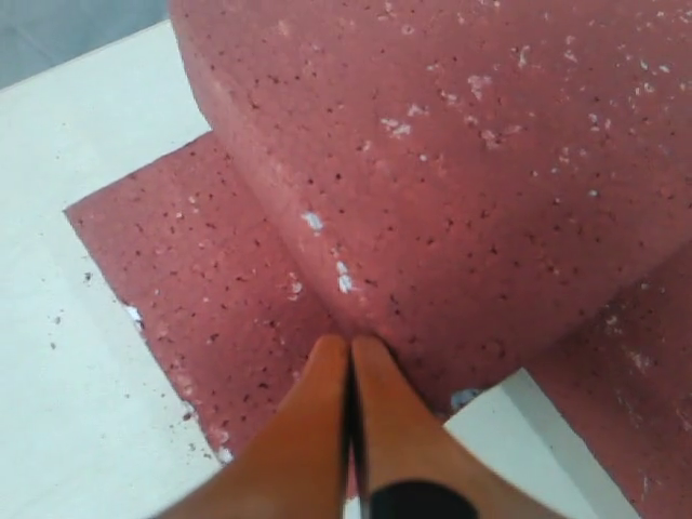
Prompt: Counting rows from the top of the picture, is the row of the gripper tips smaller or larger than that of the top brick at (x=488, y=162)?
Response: Larger

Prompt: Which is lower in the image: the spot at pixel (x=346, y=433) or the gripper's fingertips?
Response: The spot at pixel (x=346, y=433)

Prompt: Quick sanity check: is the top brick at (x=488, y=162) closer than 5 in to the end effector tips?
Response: Yes

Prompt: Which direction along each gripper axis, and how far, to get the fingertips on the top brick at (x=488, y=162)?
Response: 1.2 in right; 1.7 in up; 0.8 in forward

